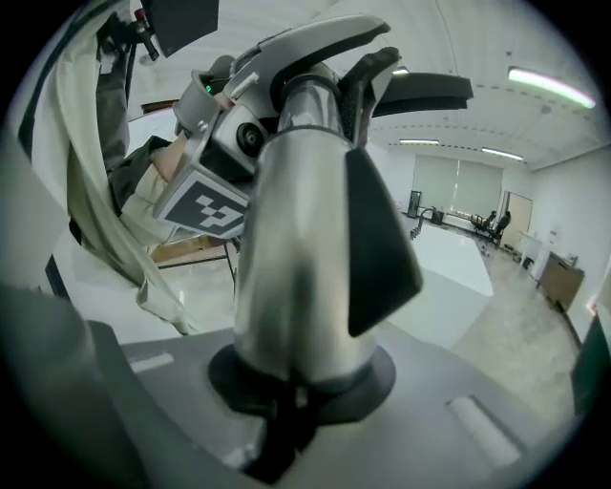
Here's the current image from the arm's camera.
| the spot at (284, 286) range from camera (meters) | 0.059 |
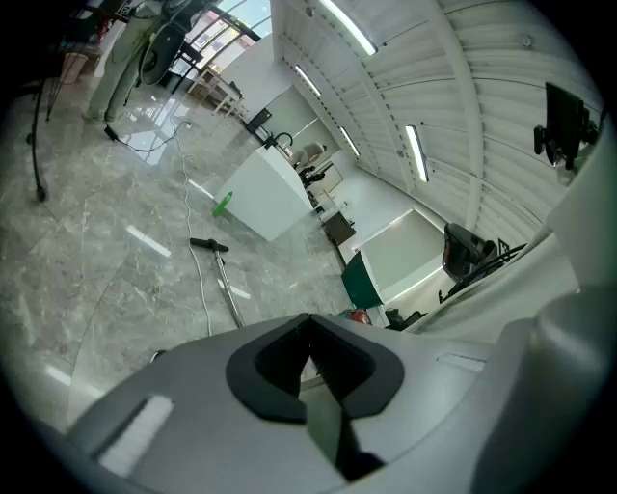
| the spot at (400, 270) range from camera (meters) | 3.121 |
